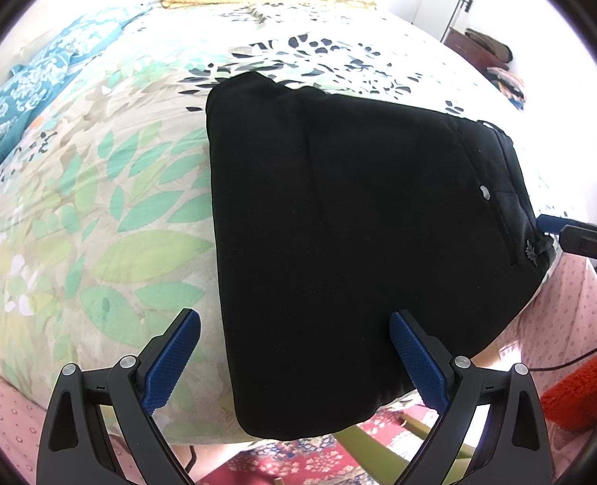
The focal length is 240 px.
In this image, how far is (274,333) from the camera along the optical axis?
0.092 meters

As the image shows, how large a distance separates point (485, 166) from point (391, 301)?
0.160 meters

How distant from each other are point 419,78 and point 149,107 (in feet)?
1.677

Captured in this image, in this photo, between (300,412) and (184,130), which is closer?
(300,412)

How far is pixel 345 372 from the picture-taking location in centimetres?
9.0

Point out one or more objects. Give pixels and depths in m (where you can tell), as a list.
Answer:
- black pants [354,240]: 0.115 m
- red rug [296,464]
- pale button [483,191]: 0.143 m
- leaf-print bedspread [101,220]: 0.156 m

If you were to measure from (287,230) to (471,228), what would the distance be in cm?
12.2

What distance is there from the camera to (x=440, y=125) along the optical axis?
0.535 ft

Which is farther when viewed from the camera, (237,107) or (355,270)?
(237,107)

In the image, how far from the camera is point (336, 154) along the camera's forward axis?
13.4cm

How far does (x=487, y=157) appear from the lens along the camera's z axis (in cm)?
16.2

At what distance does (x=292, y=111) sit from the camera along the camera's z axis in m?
0.142

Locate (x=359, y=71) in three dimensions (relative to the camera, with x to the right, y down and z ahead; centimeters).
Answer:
(11.0, -30.5, 34.1)

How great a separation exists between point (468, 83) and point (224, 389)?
86.0 cm

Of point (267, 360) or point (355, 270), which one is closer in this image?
point (267, 360)

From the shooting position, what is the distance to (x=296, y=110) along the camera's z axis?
143mm

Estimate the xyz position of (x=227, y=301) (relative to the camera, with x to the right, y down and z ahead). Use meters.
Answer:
(-0.031, 0.026, 0.101)

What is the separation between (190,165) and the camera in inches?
7.56
